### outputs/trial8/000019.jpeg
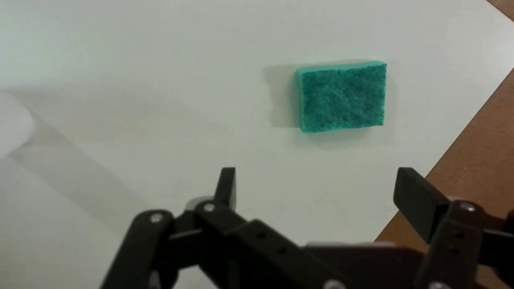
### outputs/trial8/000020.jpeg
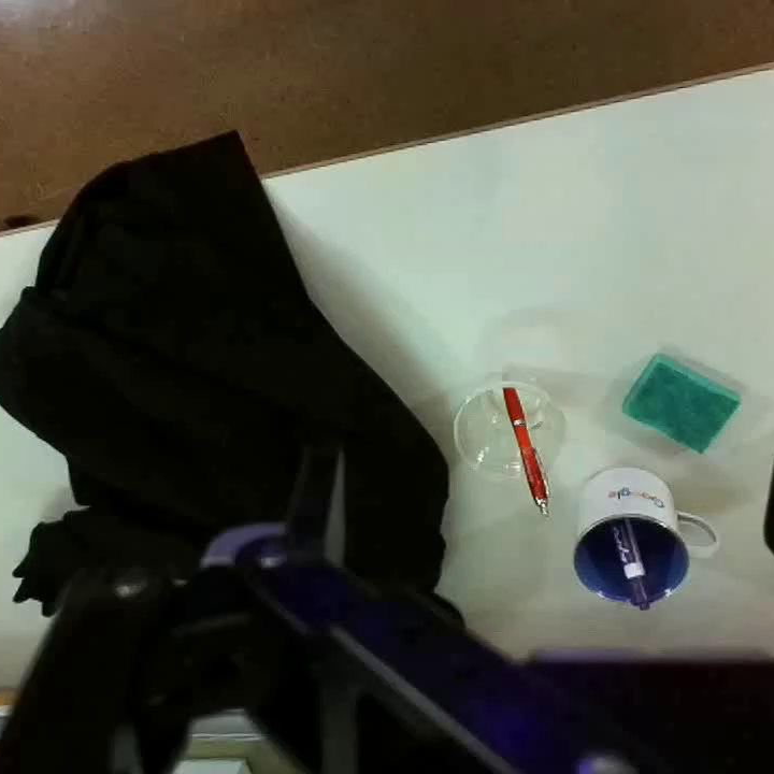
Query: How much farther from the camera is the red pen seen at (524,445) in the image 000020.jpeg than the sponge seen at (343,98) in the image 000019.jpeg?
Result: 40.6cm
